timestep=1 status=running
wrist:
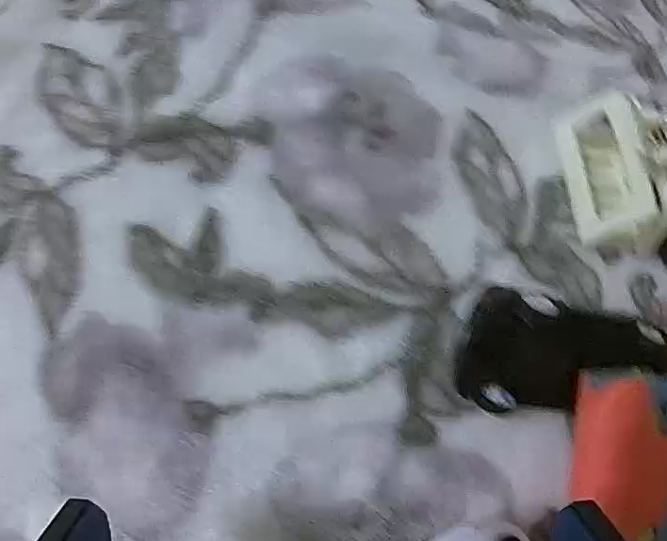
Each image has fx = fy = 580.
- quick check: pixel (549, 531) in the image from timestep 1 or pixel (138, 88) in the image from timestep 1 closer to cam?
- Pixel (549, 531) in the image from timestep 1 is nearer the lens.
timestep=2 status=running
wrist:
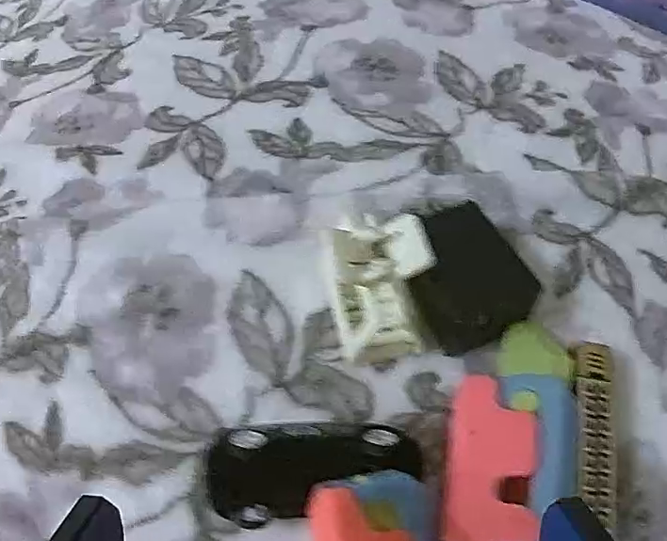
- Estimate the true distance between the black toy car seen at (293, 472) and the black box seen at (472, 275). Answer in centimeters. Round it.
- ~10 centimeters
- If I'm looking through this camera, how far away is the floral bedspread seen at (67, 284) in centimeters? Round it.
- About 25 centimeters.
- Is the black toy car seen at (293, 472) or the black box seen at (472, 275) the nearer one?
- Closer: the black toy car
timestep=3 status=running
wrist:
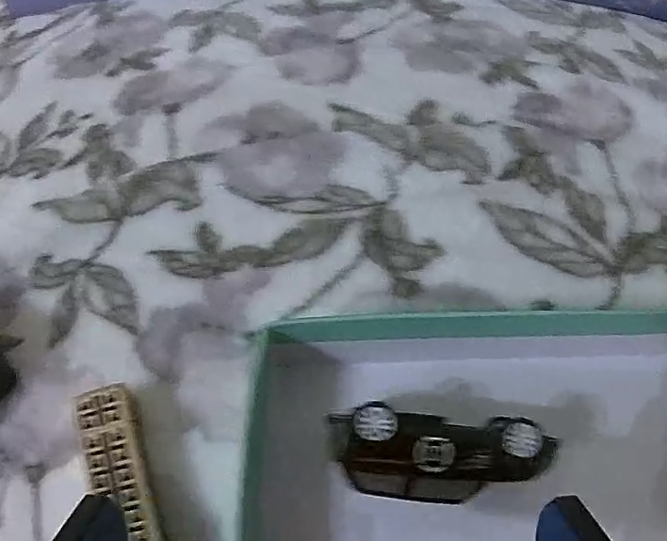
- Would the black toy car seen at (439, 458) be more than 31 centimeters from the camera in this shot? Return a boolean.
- False
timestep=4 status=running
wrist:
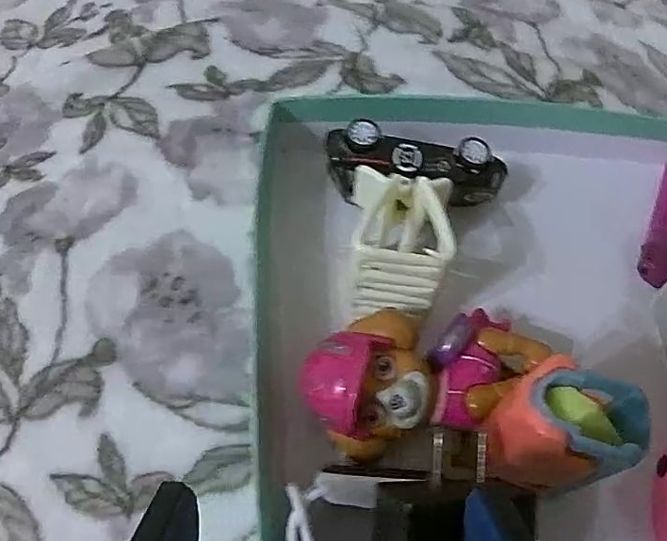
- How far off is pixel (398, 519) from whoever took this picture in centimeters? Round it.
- About 13 centimeters from the camera.
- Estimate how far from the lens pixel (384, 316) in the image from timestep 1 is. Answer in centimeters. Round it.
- Pixel (384, 316) in the image from timestep 1 sits about 17 centimeters away.
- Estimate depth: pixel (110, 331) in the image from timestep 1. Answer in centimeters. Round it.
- Roughly 16 centimeters from the viewpoint.
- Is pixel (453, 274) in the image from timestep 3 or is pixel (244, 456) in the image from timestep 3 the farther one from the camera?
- The more distant is pixel (453, 274) in the image from timestep 3.
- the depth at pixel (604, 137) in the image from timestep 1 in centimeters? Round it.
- Roughly 19 centimeters from the viewpoint.
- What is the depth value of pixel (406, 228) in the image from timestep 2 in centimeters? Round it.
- Estimated at 21 centimeters.
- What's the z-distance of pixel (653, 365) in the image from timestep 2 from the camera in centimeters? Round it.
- Its depth is about 23 centimeters.
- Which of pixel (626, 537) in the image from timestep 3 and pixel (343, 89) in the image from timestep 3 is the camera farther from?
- Pixel (343, 89) in the image from timestep 3 is farther.
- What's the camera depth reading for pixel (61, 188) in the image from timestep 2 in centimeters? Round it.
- Estimated at 28 centimeters.
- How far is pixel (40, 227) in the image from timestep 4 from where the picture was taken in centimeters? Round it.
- Estimated at 24 centimeters.
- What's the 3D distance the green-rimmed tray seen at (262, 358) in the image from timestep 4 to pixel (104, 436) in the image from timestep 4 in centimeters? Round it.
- roughly 7 centimeters
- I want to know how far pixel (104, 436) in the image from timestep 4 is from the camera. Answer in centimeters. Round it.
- About 19 centimeters.
